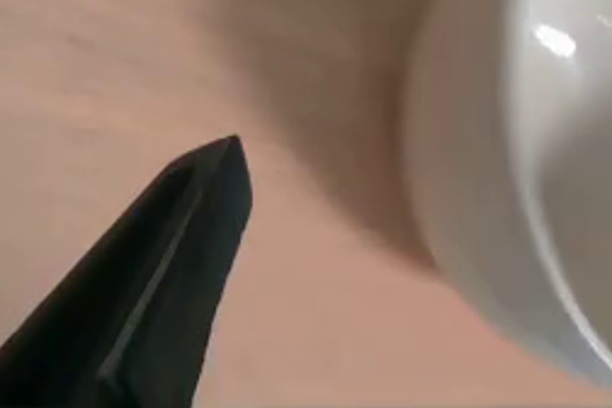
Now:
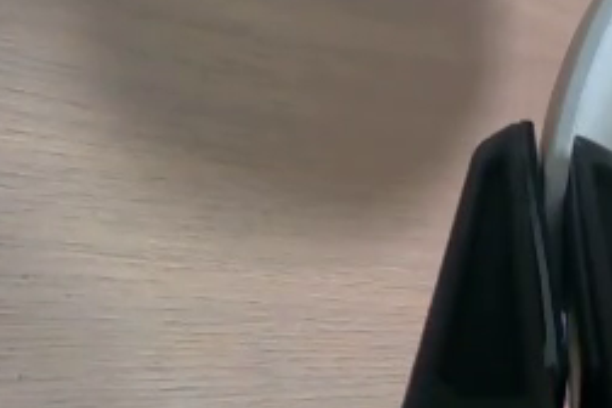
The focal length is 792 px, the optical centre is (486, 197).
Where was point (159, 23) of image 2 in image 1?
[266, 51]
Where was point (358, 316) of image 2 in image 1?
[396, 285]
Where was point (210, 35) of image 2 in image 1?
[300, 62]
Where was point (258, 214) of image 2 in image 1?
[329, 198]
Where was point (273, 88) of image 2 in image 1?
[342, 104]
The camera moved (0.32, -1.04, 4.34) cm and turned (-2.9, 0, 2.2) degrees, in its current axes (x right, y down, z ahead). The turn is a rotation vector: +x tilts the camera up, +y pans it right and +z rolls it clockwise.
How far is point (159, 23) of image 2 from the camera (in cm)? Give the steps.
Same point in image 1: (266, 51)
Lens distortion: small
Corrected for the turn = (266, 51) rotated by (2.9, 0, -2.2) degrees = (257, 18)
Disparity in x = 257 − 159 = 98 px
Pixels from centre = 257 − 486 = -229 px
Depth = (focal length × move right − pixels from centre × move ahead) ÷ disparity = (792 × 0.32 − (-229) × 4.34) ÷ 98 = (253.44 − (-993.86)) ÷ 98 = 1247.3 ÷ 98 = 12.7 cm
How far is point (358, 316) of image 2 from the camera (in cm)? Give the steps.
Same point in image 1: (396, 285)
Lens distortion: small
Corrected for the turn = (396, 285) rotated by (2.9, 0, -2.2) degrees = (399, 248)
Disparity in y = 248 − 316 = -68 px
Pixels from centre = 248 − 197 = 51 px
Depth = (focal length × move down − pixels from centre × move ahead) ÷ disparity = (792 × (-1.04) − 51 × 4.34) ÷ (-68) = (-823.68 − 221.34) ÷ (-68) = -1045.02 ÷ (-68) = 15.4 cm
